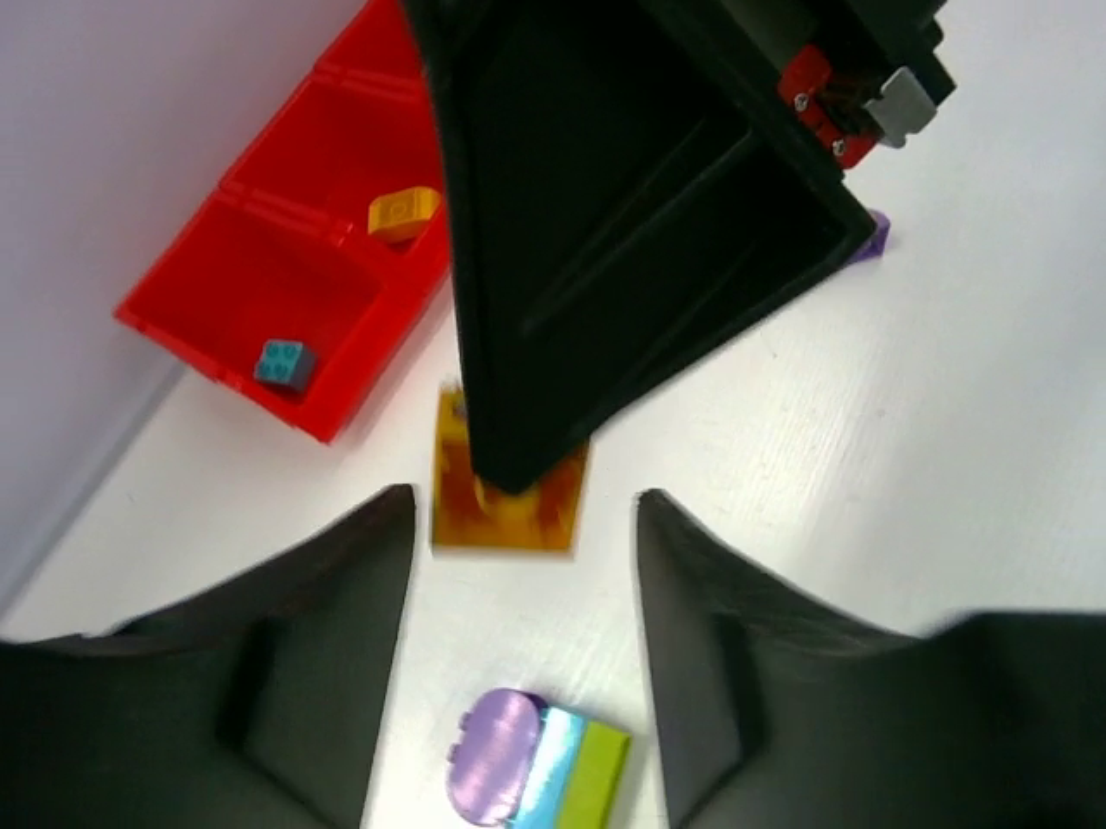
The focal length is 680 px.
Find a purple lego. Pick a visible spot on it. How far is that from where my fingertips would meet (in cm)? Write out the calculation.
Where the fingertips would meet: pixel (521, 501), depth: about 14.9 cm
Purple lego: pixel (493, 755), depth: about 32.8 cm
Ahead = object depth - fingertip depth = 32.8 - 14.9 = 17.9 cm
Right of the fingertips: about -2.0 cm
Down from the fingertips: about 14.5 cm
Straight-line distance = sqrt(ahead^2 + right^2 + down^2) = sqrt(17.9^2 + (-2.0)^2 + 14.5^2) = 23.1 cm
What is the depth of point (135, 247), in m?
0.501
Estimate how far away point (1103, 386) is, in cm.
35.0
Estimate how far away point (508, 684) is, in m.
0.370
